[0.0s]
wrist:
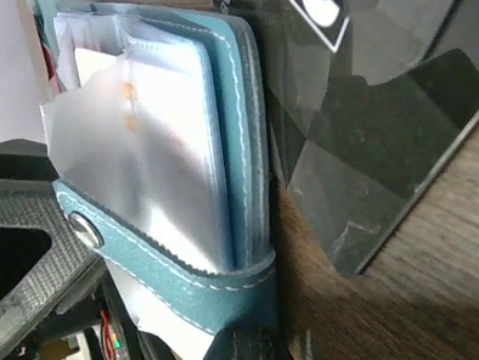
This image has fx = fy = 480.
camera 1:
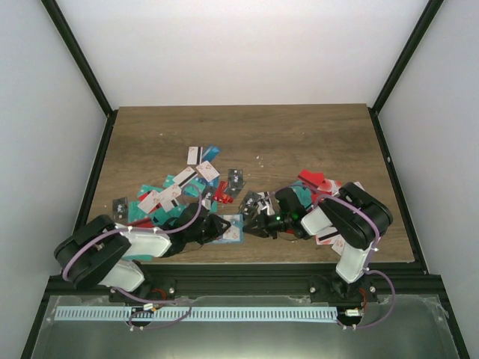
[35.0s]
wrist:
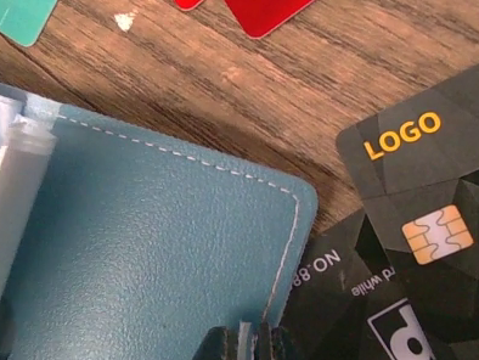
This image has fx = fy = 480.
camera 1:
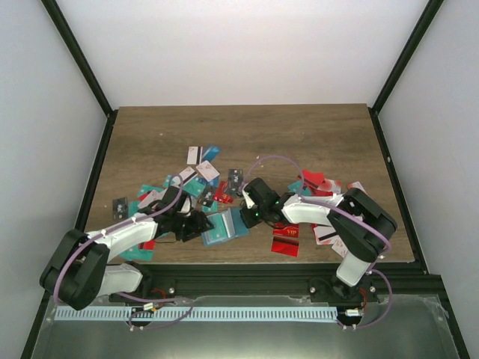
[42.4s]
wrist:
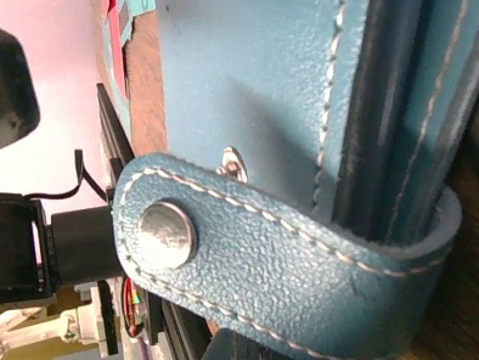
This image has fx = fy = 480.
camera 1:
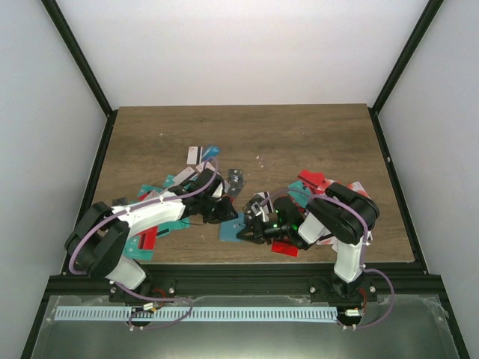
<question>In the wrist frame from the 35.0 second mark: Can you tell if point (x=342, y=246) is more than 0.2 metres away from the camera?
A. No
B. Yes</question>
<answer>A</answer>
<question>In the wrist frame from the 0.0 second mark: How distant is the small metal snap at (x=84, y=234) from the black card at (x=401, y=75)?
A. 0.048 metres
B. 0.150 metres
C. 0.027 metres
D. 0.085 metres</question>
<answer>D</answer>
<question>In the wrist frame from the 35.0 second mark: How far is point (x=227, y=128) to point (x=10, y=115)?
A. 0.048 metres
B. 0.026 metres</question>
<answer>A</answer>
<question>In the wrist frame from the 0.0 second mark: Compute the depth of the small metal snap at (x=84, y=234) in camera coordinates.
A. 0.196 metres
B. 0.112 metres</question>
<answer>B</answer>
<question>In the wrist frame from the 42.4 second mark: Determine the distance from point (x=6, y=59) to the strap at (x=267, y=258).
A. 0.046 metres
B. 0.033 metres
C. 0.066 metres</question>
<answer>A</answer>
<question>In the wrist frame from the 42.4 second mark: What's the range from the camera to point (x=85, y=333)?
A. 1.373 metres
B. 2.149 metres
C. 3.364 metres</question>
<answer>A</answer>
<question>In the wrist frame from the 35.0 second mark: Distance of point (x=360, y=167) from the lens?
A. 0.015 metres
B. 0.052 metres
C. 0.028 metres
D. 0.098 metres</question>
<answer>D</answer>
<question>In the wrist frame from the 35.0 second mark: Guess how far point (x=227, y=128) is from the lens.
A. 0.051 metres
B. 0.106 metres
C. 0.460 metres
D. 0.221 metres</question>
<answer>B</answer>
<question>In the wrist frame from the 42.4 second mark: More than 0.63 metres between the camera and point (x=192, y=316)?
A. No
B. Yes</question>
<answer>A</answer>
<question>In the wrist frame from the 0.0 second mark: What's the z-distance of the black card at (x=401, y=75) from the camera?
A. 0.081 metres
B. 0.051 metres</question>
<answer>B</answer>
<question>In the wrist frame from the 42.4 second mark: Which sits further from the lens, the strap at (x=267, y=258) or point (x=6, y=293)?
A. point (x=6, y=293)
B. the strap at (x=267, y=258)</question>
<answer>A</answer>
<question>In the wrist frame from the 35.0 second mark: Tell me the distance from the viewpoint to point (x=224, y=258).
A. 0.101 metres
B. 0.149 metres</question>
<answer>A</answer>
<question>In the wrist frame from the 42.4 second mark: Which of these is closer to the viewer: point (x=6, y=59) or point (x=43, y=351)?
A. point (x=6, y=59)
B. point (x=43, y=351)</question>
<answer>A</answer>
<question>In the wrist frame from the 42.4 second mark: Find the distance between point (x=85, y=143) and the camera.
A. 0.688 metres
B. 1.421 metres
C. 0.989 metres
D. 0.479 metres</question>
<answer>A</answer>
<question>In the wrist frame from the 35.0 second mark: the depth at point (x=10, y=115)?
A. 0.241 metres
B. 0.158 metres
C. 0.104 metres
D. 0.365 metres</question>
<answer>C</answer>
